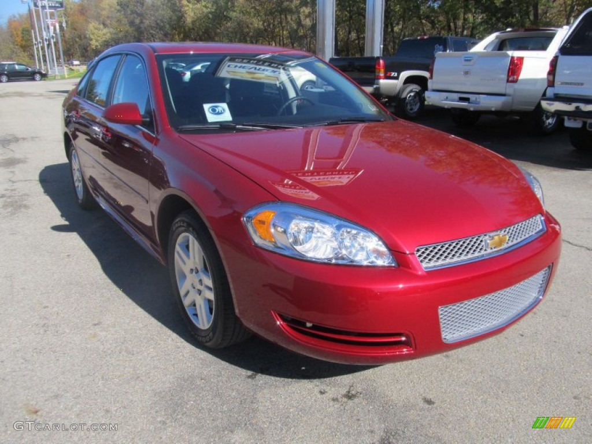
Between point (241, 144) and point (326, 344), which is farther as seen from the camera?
point (241, 144)

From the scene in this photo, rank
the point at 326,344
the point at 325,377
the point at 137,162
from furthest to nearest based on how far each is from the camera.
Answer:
the point at 137,162
the point at 325,377
the point at 326,344

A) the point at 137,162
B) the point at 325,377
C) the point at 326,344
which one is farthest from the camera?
the point at 137,162

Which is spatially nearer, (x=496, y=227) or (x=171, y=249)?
(x=496, y=227)

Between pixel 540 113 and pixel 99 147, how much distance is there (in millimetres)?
7467

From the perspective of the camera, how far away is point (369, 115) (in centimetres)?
362

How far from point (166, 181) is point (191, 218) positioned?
336 mm

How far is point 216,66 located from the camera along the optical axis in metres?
3.46

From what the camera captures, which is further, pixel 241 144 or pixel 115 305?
pixel 115 305

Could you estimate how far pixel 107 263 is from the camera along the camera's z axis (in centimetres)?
397

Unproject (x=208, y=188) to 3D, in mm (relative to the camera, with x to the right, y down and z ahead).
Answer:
(-424, -162, 2439)

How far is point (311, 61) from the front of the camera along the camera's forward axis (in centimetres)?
398

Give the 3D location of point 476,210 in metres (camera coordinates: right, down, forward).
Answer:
(0.83, -0.05, 2.31)

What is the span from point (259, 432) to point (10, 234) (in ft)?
12.0

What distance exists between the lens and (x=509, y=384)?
96.9 inches

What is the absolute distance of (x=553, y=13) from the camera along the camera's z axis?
17156mm

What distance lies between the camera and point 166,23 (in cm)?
3441

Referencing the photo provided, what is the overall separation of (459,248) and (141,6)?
39.1m

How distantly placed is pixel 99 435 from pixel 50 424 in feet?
0.84

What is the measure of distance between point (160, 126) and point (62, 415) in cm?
165

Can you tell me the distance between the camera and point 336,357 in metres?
2.16

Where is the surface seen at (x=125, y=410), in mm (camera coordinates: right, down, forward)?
(-785, 865, 2301)

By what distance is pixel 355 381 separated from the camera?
250cm
